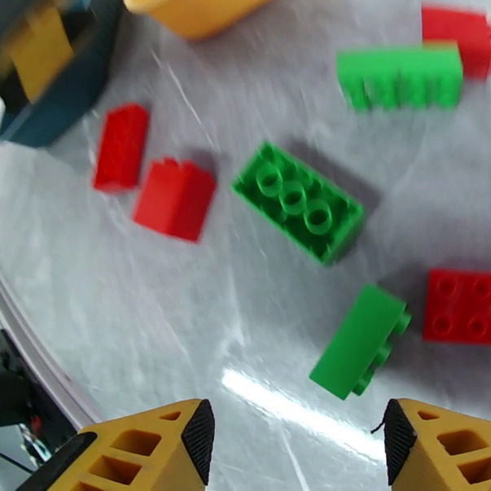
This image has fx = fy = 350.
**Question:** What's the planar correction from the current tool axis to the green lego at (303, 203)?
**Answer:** Move 0.2 cm right and 2.8 cm up.

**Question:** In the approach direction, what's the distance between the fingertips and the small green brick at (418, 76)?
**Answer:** 10.5 cm along the approach axis.

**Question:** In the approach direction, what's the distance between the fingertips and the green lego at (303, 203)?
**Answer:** 9.5 cm along the approach axis.

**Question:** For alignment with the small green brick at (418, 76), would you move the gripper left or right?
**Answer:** Right, I think.

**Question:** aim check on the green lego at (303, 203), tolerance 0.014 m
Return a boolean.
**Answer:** False

